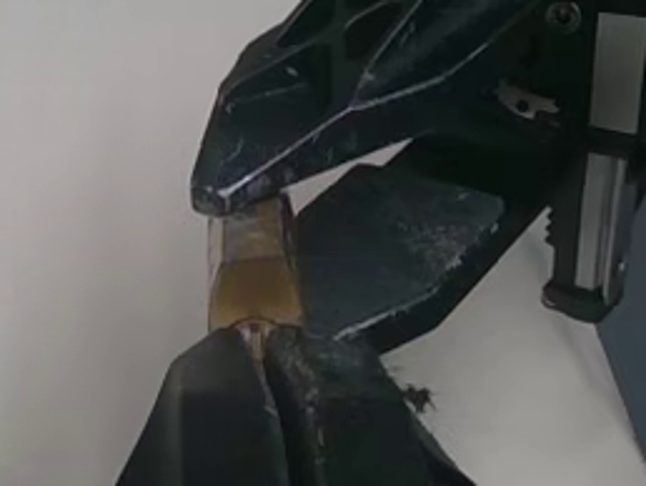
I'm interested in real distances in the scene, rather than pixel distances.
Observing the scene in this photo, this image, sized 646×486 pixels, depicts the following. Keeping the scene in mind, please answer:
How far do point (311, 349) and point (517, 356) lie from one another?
233 mm

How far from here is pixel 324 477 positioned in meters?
0.068

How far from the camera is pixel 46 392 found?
24.9cm

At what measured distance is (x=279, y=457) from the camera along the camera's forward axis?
0.233 ft

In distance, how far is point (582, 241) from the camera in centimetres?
17.5

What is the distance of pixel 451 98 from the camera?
0.434 feet

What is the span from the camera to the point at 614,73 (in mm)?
153

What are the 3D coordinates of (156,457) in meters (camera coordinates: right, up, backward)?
(-0.013, -0.016, -0.073)

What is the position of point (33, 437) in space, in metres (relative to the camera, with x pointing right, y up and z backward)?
(-0.072, -0.048, -0.236)

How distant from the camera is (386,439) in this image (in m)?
0.073

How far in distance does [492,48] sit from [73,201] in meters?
0.200

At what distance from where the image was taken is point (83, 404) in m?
0.249

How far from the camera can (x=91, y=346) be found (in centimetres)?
26.4

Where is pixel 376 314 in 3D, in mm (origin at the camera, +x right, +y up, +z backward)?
(7, -10, -136)

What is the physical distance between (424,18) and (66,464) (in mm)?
150
